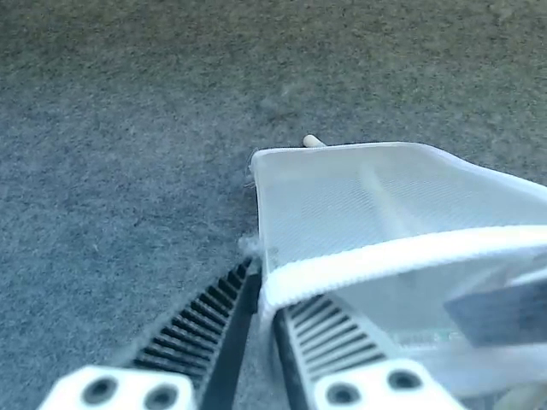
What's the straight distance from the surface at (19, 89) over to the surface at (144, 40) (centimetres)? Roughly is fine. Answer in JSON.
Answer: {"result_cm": 13}
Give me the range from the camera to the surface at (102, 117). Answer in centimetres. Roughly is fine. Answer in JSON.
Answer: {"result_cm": 35}
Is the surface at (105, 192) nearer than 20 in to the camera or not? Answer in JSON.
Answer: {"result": true}
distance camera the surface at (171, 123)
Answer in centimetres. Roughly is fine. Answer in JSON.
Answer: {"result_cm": 34}
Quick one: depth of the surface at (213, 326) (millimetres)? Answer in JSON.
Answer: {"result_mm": 98}
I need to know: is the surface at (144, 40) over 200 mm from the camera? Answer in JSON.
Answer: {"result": true}
